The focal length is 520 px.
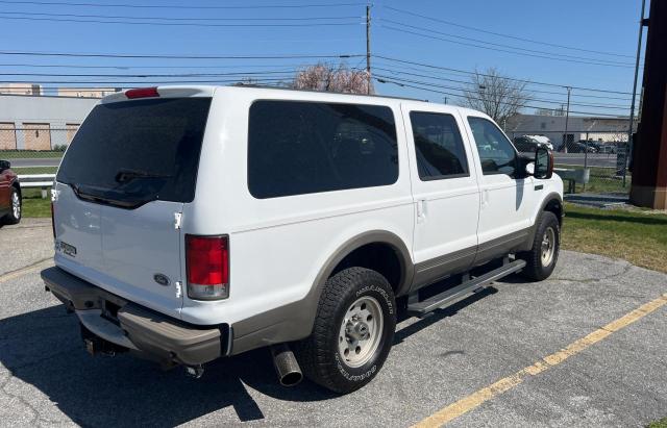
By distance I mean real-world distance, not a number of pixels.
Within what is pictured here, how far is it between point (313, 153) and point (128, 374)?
2.18 metres

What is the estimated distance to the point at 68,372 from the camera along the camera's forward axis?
12.8 ft

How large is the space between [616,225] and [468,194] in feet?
23.4

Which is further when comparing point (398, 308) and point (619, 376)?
point (398, 308)

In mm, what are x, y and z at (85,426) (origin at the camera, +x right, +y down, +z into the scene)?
(-1515, 1302, 3199)

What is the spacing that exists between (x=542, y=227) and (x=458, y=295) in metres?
2.05

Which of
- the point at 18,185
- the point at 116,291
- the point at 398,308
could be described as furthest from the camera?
the point at 18,185

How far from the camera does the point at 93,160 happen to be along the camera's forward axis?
359cm

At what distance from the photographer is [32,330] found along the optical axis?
15.4ft

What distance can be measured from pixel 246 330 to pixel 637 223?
10077 mm

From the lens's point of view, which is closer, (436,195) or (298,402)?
(298,402)

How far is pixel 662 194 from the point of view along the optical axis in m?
12.3

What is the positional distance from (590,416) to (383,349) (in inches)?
55.6

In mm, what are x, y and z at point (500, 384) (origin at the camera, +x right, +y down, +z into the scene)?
(1215, 1242, 3797)

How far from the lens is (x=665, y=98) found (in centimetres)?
1184

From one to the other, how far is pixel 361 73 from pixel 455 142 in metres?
36.2

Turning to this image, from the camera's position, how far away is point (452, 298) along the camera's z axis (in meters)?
4.47

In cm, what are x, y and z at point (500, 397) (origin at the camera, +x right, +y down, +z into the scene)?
(116, 127, 362)

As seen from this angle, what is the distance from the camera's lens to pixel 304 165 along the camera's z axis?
10.7 ft

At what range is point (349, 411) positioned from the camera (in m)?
3.39

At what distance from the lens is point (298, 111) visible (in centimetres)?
336

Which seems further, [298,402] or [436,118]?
[436,118]

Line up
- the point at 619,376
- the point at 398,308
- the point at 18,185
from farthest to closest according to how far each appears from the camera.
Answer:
the point at 18,185 → the point at 398,308 → the point at 619,376
